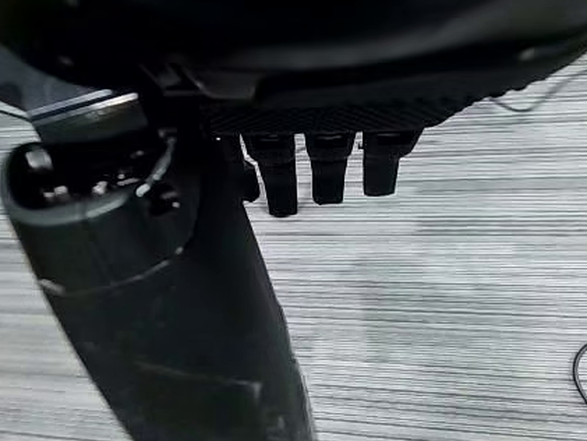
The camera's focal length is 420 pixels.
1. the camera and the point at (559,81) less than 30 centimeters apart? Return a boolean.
false
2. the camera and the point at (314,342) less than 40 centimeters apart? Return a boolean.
false
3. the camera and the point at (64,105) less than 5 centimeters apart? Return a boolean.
false
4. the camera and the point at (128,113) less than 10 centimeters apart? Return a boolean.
true
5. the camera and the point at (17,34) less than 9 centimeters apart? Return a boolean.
true
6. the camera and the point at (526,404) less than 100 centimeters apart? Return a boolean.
true
